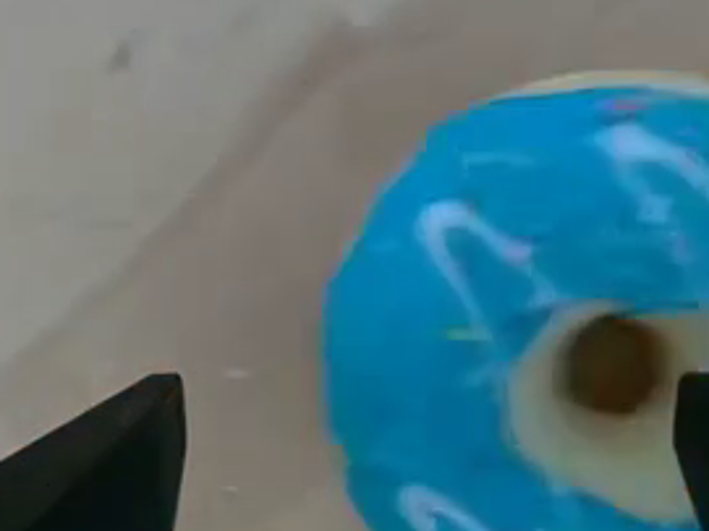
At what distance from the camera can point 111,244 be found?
5.48 inches

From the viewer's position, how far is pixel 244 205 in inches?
5.36

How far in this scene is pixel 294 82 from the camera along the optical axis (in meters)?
0.132

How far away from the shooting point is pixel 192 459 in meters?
0.144

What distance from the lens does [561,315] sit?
105 mm

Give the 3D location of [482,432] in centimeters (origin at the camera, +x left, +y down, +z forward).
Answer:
(-1.6, 2.1, 10.8)

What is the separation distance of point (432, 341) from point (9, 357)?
78mm

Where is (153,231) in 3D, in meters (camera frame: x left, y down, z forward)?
(0.033, -0.006, 0.138)

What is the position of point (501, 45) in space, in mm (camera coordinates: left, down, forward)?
(-22, -34, 129)

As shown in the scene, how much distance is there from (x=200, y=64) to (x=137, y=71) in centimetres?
1.0

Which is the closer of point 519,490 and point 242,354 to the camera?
point 519,490

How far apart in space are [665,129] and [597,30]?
0.031 metres

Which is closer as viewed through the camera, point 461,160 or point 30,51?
point 461,160

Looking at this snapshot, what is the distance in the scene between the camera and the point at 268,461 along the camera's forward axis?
14.3 centimetres

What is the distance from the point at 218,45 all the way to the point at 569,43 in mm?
54

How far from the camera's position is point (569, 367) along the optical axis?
0.111 m

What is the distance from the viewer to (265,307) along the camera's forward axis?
139 millimetres

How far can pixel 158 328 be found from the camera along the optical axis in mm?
141

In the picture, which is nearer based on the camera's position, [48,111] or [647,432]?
[647,432]

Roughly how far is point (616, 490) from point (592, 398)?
0.012 meters

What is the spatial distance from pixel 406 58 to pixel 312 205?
1.07 inches
